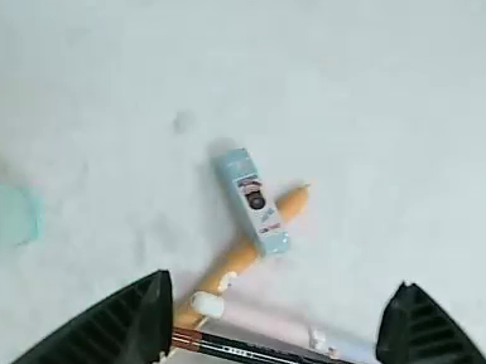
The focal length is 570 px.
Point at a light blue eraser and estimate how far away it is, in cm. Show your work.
Pixel: (255, 209)
Opposite edges: (226, 154), (278, 252)
Size in pixels = sqrt((278 - 226)**2 + (252 - 154)**2) = 111 px
True size ~ 5.7 cm
Depth = focal length * true size / size in pixels = 570 * 5.7 / 111 = 29.3 cm
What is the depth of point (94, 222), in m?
0.290
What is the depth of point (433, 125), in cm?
34.7
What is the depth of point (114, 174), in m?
0.297
